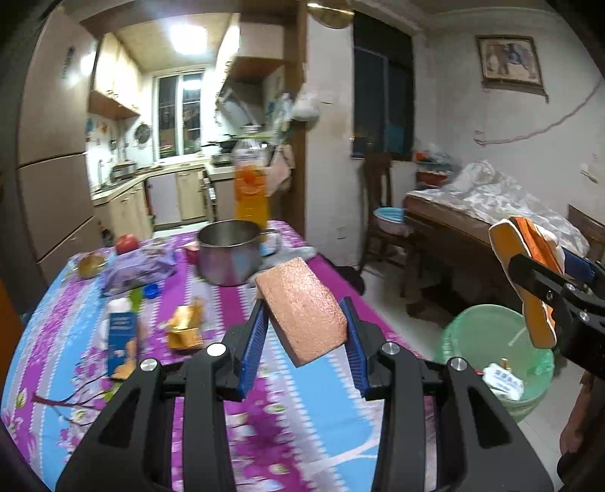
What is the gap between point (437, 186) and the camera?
1.661m

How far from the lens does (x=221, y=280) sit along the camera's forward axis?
42.4 centimetres

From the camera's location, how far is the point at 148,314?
13.12 inches

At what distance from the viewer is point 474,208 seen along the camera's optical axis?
849mm

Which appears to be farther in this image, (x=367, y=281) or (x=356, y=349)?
(x=367, y=281)

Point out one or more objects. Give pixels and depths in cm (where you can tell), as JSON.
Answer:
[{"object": "pinkish sponge block", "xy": [303, 310], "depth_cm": 10.2}, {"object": "green bin", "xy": [495, 355]}, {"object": "table", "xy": [321, 416], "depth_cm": 21.0}]

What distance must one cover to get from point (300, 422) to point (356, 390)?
3.13 inches

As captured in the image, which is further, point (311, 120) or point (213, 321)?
point (311, 120)

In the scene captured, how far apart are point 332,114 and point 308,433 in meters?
1.608

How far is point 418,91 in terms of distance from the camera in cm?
164.7

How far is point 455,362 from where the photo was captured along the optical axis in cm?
6.0

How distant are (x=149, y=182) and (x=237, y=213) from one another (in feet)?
8.777

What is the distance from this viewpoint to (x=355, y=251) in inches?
75.91

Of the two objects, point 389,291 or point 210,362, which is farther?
point 389,291

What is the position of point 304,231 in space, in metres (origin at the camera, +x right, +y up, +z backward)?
(0.000, 0.130, -1.629)

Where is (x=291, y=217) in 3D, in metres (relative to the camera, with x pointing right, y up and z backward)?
(-0.099, 0.241, -1.687)

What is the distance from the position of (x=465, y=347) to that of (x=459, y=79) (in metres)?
2.224

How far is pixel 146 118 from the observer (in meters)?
2.317
